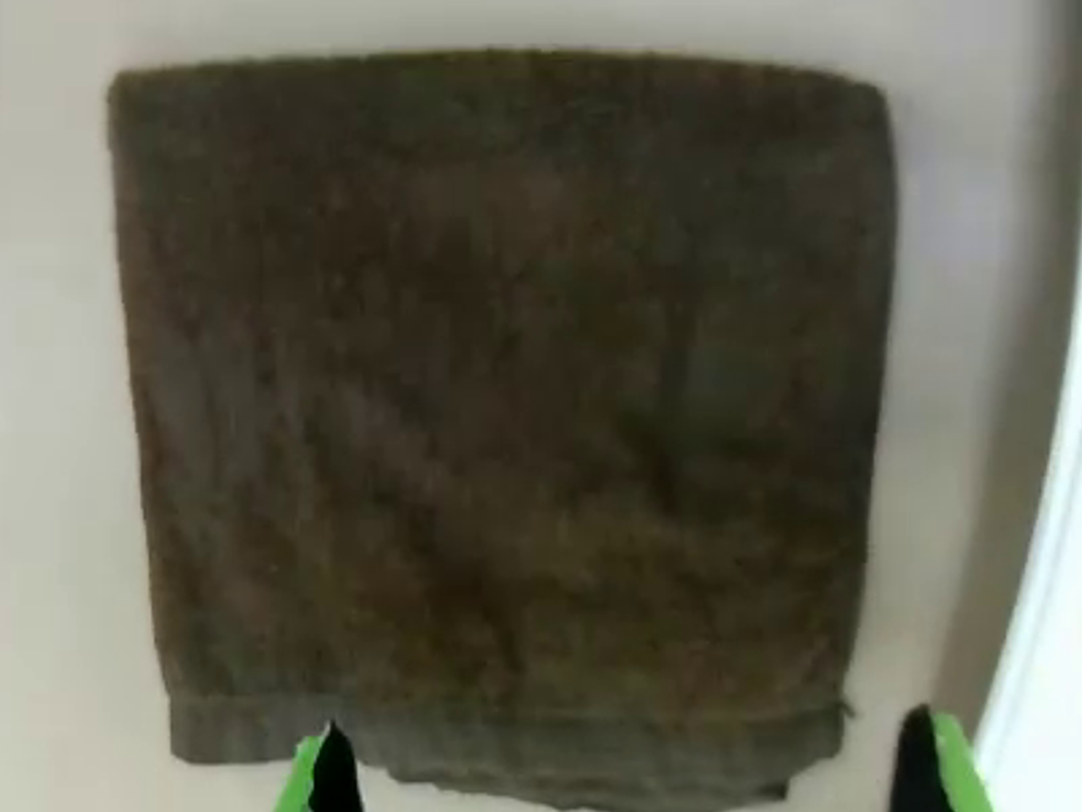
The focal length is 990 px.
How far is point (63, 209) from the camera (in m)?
0.216
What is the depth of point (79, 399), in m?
0.228
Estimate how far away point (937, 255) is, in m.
0.180
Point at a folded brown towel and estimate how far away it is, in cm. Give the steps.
Location: (499, 407)
Endpoints: (137, 417), (875, 446)
Size in the image = √((875 - 137)² + (446 - 417)²) = 739 px
Physical size ≈ 16.2 cm
Distance = focal length · physical size / size in the image = 990 · 16.2 / 739 = 21.7 cm
